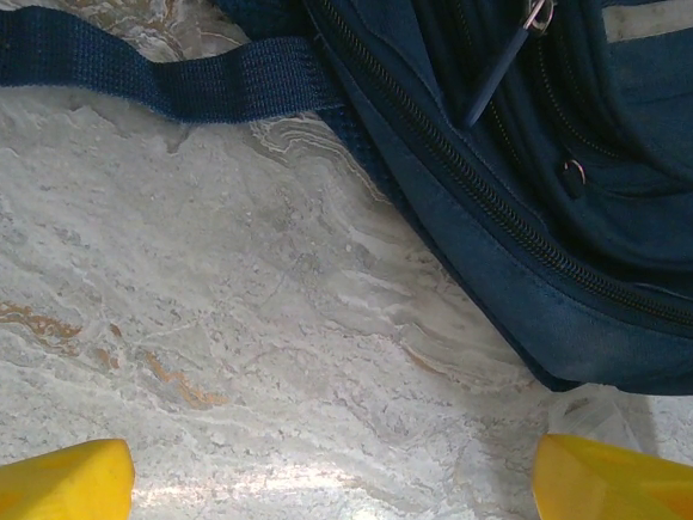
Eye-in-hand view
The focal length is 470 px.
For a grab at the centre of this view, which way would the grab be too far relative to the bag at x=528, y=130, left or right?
left
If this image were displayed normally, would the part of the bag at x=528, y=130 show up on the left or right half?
right
